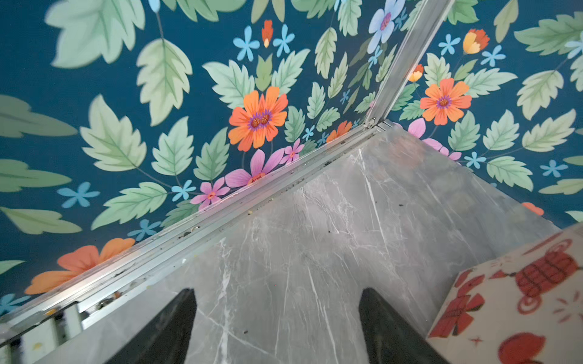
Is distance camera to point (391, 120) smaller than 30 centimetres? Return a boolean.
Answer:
False
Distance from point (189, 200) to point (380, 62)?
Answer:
About 444 millimetres apart.
